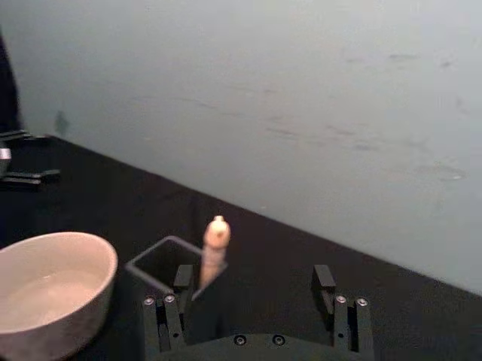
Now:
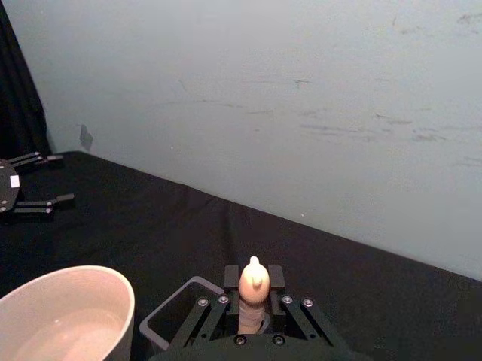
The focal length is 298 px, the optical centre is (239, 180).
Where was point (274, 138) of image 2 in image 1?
[243, 138]
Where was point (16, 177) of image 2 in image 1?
[7, 149]
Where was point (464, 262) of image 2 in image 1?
[387, 250]
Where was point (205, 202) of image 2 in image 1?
[177, 191]
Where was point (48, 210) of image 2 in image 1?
[37, 182]
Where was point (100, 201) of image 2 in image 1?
[76, 183]
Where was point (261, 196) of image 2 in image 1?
[228, 189]
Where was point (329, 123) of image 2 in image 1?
[289, 129]
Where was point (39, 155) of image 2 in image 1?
[25, 132]
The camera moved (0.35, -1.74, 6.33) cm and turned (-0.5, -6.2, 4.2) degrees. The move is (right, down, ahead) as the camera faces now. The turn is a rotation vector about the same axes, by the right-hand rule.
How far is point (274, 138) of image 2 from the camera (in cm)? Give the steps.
Match in image 1: (243, 138)
Lens distortion: small
Corrected for the turn = (243, 138) rotated by (0.5, 6.2, -4.2) degrees = (272, 134)
Shift in y = 134 − 138 = -4 px, too small to triangulate
Estimated depth ≈ 45.3 cm
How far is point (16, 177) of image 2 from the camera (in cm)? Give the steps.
Match in image 1: (7, 149)
Lens distortion: small
Corrected for the turn = (7, 149) rotated by (0.5, 6.2, -4.2) degrees = (53, 163)
Shift in x = 53 − 16 = 37 px
Pixels from centre = 53 − 239 = -186 px
Depth = (focal length × move right − pixels from centre × move ahead) / shift = (298 × 0.35 − (-186) × 6.33) / 37 = (104.3 − (-1177.38)) / 37 = 1281.68 / 37 = 34.6 cm
